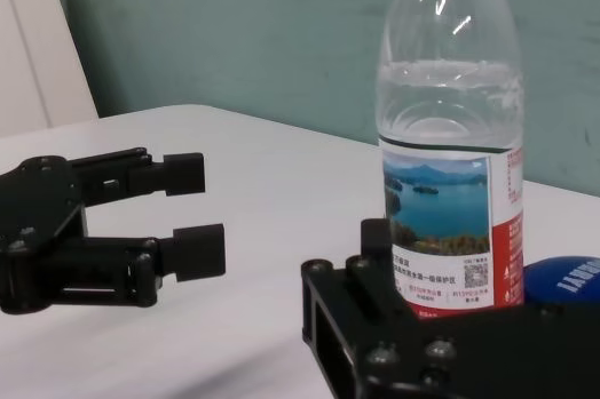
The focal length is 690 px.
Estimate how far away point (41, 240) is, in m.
0.237
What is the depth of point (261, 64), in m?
0.893
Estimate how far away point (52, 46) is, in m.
1.116
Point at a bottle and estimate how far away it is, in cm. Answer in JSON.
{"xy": [450, 76], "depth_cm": 27.4}
